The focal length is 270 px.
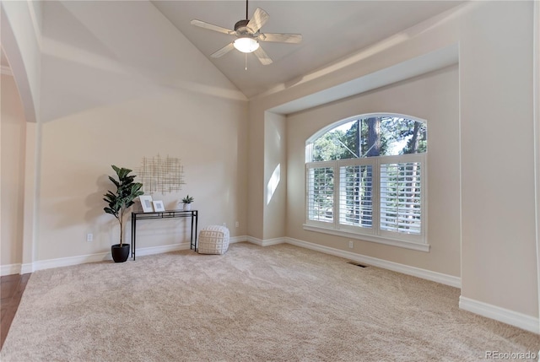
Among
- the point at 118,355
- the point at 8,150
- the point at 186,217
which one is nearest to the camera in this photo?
the point at 118,355

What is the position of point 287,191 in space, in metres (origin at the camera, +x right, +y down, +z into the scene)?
(0.40, 0.25, 6.21)

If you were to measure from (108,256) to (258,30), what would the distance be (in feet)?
14.0

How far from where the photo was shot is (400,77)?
3.97 metres

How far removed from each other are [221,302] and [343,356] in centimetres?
145

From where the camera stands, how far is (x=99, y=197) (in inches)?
179

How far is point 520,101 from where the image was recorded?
2.53 meters

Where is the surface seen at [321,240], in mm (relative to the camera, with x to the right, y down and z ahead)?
(1030, 1190, 5348)

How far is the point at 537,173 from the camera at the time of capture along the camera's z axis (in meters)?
2.37

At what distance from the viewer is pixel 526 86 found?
2496 millimetres

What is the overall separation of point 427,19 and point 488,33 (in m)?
0.75

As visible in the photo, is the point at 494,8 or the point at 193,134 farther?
the point at 193,134

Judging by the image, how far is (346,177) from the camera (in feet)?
16.3

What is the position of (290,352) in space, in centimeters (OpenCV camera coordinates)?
(16, 134, 211)

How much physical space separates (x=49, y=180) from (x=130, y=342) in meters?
3.27

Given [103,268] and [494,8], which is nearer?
[494,8]

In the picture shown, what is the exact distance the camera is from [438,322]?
101 inches

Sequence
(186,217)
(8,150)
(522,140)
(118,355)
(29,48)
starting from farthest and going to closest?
(186,217) > (8,150) > (29,48) > (522,140) > (118,355)

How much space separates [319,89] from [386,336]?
12.1 ft

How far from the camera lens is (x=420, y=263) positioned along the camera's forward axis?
3.87 meters

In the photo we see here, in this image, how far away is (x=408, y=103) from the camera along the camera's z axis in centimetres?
406

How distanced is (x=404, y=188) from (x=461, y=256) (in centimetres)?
137

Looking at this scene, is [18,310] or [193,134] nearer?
[18,310]
